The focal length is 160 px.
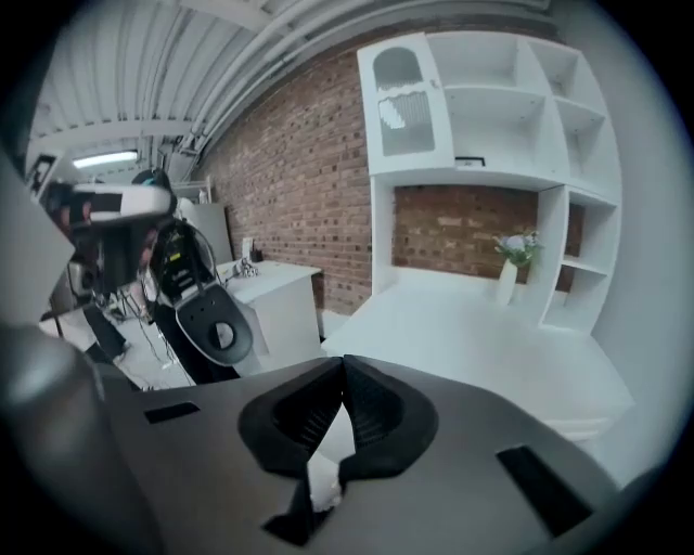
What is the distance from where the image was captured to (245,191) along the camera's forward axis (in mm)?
1508

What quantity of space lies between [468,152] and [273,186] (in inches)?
55.27

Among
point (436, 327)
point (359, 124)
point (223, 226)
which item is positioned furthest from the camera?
point (223, 226)

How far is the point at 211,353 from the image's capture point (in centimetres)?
64.4

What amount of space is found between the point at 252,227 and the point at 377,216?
1.53 m

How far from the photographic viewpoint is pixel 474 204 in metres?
0.62

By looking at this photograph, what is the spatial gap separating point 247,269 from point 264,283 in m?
0.22

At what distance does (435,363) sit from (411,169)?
594mm

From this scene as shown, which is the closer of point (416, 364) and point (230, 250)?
point (416, 364)

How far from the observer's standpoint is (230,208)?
1.80 metres

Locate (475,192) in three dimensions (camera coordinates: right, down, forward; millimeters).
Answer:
(615, -378, 598)

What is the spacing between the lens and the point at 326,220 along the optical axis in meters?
1.09

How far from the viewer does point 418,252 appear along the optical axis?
836 millimetres

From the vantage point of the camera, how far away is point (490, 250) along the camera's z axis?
2.079 ft

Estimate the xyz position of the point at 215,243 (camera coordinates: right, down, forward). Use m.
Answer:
(-1.636, -0.375, 1.739)

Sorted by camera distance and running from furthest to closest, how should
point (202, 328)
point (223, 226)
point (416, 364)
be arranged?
1. point (223, 226)
2. point (202, 328)
3. point (416, 364)

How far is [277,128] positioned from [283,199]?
65.5 centimetres

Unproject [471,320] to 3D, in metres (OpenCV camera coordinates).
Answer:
(0.453, 0.169, 0.485)

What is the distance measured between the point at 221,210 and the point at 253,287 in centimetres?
158.4

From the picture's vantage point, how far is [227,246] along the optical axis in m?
1.90

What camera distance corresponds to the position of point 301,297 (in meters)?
1.11

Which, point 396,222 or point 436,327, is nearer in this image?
point 436,327

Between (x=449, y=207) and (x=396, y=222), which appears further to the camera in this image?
(x=396, y=222)
